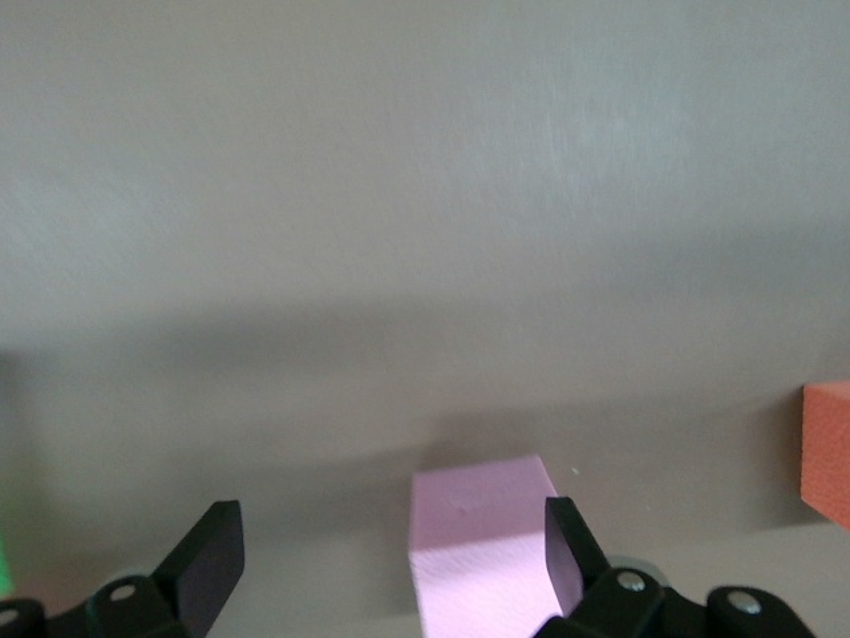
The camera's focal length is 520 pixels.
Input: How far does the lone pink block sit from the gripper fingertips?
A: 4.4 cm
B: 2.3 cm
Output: A: 4.4 cm
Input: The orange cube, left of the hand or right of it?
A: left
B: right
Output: B: right
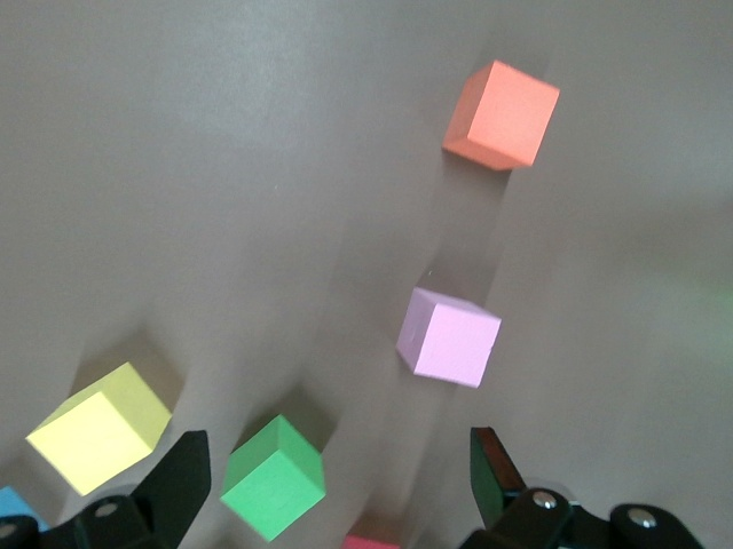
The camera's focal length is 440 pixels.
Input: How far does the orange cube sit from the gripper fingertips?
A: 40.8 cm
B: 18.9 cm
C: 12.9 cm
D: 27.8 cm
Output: D: 27.8 cm
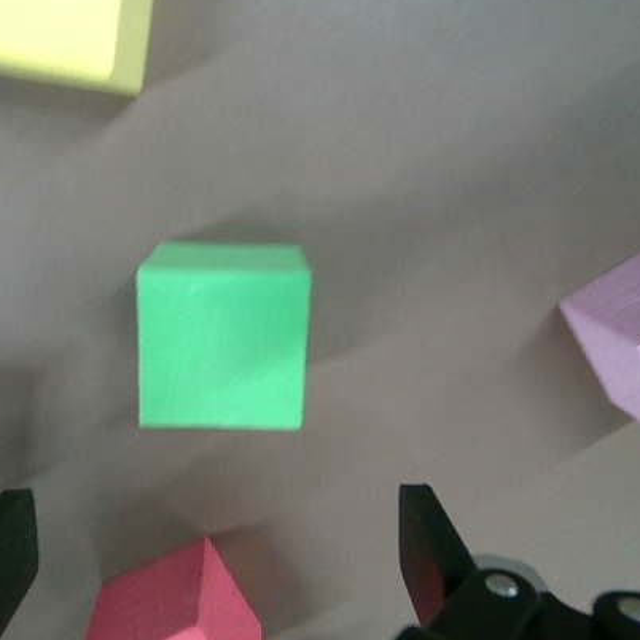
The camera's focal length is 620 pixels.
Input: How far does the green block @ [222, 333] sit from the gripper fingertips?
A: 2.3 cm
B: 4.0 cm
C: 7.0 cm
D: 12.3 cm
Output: C: 7.0 cm
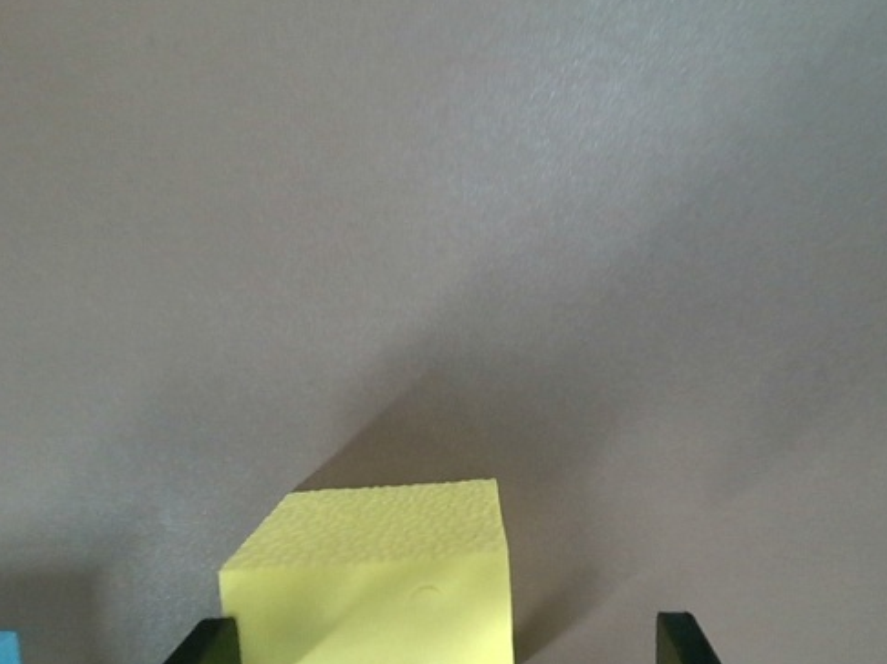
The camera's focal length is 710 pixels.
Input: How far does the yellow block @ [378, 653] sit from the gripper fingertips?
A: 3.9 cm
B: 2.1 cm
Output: B: 2.1 cm
